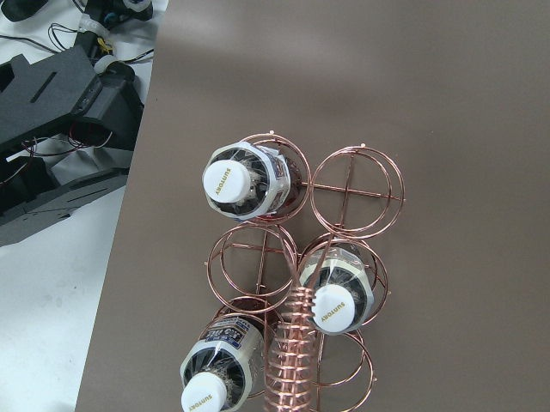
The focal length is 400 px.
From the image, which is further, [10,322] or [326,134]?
[10,322]

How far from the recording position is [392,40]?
18.36 inches

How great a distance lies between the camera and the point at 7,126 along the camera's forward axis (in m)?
0.451

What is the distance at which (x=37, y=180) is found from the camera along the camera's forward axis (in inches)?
22.63

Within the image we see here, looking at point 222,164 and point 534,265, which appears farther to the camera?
point 534,265

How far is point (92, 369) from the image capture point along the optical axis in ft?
1.703

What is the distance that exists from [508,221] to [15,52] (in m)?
0.727

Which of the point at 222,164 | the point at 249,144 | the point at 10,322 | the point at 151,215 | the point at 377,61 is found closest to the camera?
the point at 222,164

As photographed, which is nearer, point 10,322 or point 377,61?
point 377,61

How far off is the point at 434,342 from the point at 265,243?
0.781ft

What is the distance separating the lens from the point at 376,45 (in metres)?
0.468

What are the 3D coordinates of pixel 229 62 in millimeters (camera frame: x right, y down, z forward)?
(-56, -176, 481)

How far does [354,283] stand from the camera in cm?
30.8

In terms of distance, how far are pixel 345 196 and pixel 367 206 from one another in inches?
1.17

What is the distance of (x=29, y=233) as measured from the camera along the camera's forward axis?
23.38 inches

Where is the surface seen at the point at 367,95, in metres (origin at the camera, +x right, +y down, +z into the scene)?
(0.109, -0.133, 0.472)

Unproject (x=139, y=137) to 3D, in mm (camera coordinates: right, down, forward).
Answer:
(-168, -88, 495)

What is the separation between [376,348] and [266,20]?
41.9 centimetres

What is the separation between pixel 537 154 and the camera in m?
0.462

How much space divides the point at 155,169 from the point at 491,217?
40.9 cm

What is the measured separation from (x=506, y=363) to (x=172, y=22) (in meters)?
0.577

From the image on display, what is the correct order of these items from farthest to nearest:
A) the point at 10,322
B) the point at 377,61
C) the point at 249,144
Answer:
the point at 10,322, the point at 377,61, the point at 249,144

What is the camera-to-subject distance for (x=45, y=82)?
0.480 m
